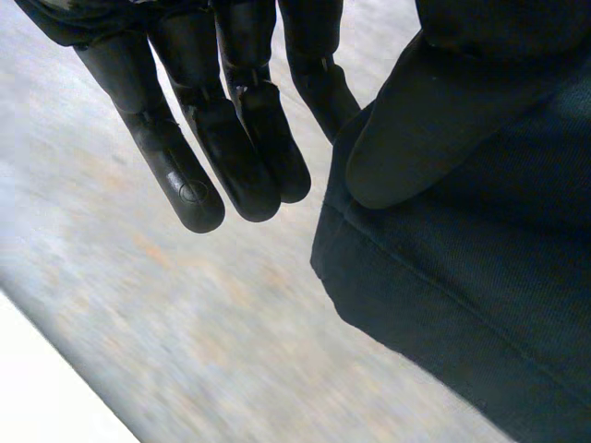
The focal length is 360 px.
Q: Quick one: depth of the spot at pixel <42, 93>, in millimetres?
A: roughly 635 mm
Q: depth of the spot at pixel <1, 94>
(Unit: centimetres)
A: roughly 64.3 cm
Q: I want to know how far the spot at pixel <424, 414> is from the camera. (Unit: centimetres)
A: roughly 50.5 cm
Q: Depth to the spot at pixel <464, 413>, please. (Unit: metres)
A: roughly 0.499 m
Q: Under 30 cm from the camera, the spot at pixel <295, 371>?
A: no
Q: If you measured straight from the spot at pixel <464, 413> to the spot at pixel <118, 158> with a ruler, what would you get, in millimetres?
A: roughly 660 mm
